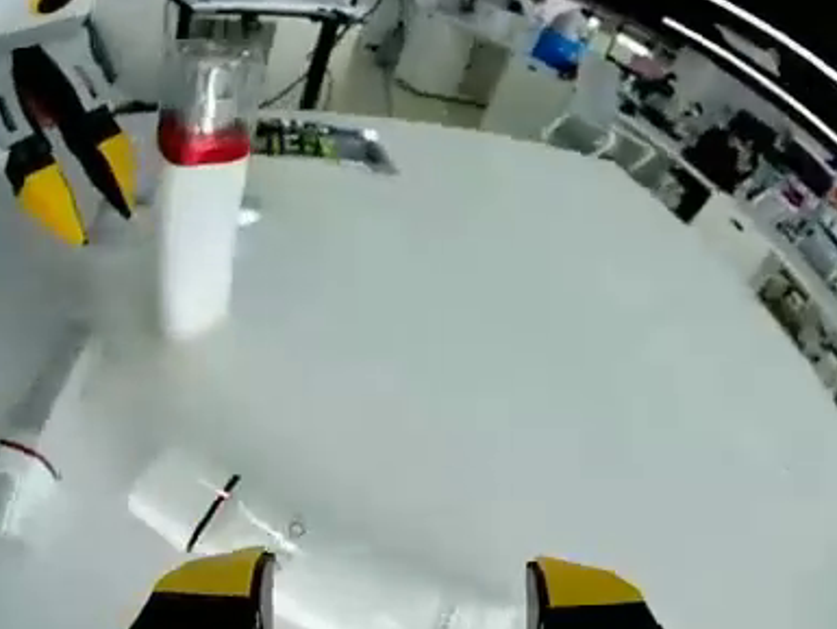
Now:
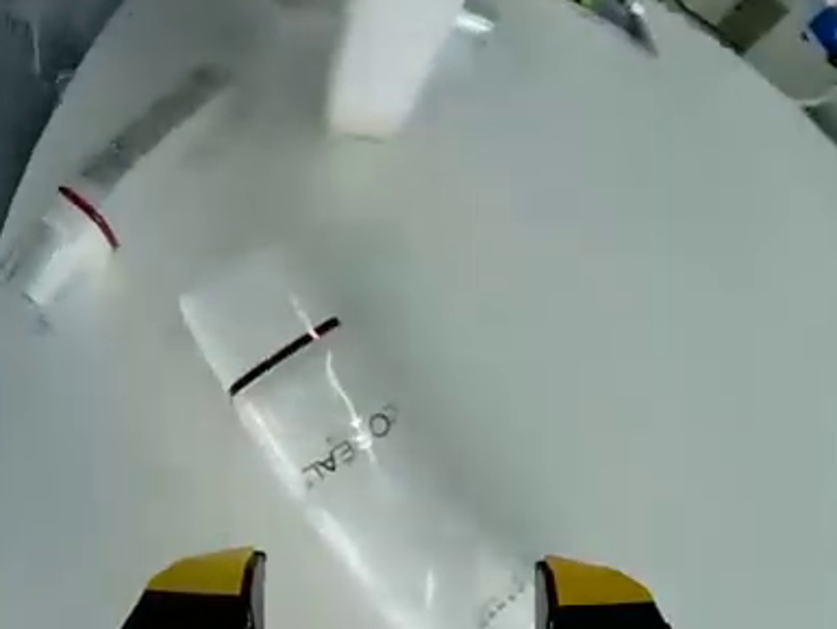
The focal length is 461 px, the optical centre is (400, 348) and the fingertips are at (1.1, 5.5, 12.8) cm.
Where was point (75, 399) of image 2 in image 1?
[73, 596]
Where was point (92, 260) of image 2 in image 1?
[43, 489]
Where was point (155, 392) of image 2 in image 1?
[134, 570]
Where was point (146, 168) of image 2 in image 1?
[60, 408]
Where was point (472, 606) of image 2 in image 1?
[430, 628]
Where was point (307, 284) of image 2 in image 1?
[207, 457]
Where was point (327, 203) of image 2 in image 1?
[197, 391]
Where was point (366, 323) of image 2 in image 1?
[262, 472]
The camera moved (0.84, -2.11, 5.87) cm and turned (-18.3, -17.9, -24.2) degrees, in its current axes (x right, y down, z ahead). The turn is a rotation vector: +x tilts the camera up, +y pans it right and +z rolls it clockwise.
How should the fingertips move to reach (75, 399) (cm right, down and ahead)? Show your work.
In image 1: (73, 596)
Lens distortion: too large to triangulate
Depth by eye ≈ 13.3 cm
Right of the camera ≈ -11.6 cm
Down from the camera ≈ 1.8 cm
Offset = (right, down, depth) - fingertips = (-11.6, 1.8, 13.3) - (1.1, 5.5, 12.8) = (-12.7, -3.7, 0.5) cm
Would the fingertips close on that exact spot? no
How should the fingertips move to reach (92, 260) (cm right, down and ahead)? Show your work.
In image 1: (43, 489)
Lens distortion: too large to triangulate
Depth by eye ≈ 13.8 cm
Right of the camera ≈ -11.2 cm
Down from the camera ≈ -3.2 cm
Offset = (right, down, depth) - fingertips = (-11.2, -3.2, 13.8) - (1.1, 5.5, 12.8) = (-12.3, -8.7, 1.0) cm
Would the fingertips close on that exact spot? no
